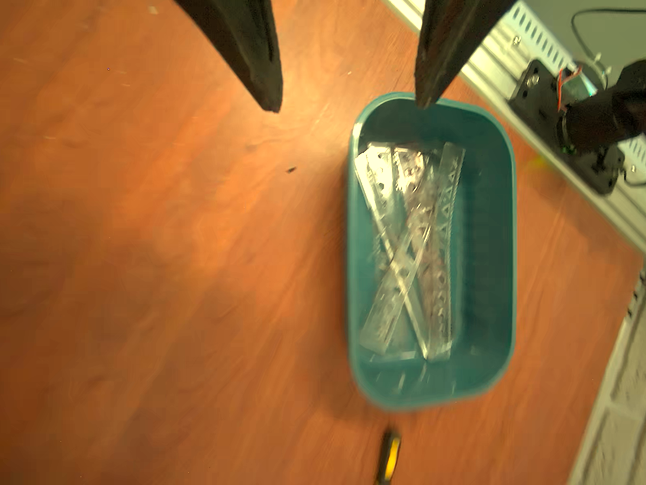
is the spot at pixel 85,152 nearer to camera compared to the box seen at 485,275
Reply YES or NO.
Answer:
YES.
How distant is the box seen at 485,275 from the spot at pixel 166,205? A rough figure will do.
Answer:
0.31 m.
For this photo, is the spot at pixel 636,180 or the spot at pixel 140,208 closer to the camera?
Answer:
The spot at pixel 140,208.
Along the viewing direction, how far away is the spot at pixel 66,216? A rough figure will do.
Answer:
0.23 m.
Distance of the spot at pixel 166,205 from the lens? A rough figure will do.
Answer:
0.24 m.
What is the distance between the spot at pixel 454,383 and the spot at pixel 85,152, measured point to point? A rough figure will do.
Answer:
0.36 m.
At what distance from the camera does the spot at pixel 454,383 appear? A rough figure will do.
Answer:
0.24 m.
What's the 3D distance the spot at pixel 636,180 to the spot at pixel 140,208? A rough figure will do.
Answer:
0.62 m.
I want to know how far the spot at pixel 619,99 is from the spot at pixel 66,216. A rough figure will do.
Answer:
0.53 m.
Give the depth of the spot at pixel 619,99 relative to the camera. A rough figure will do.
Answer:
0.27 m.
